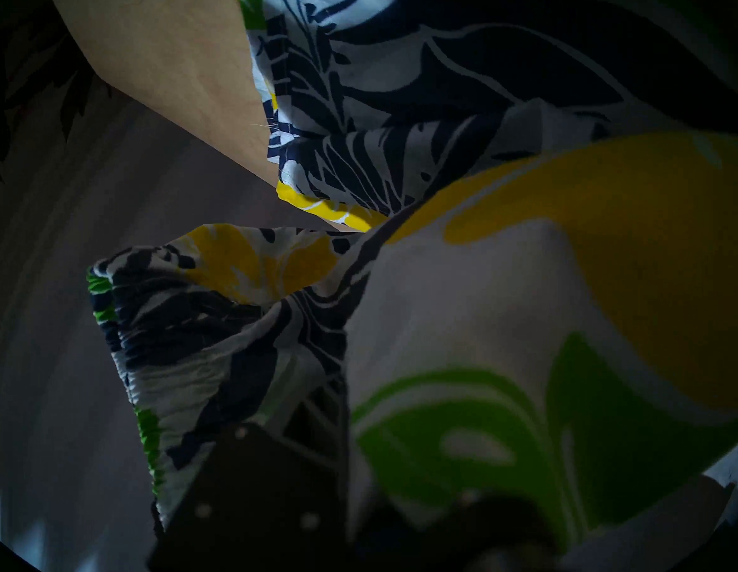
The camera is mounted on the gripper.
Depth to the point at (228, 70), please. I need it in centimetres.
17.2 cm or so.

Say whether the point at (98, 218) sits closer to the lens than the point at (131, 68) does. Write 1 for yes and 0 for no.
0

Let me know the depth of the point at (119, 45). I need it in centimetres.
Looks like 19.1 cm.

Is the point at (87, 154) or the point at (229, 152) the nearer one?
The point at (229, 152) sits closer.

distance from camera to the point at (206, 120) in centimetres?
25.7 cm from the camera.

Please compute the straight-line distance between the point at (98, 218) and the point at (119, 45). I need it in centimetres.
approx 68.8 cm

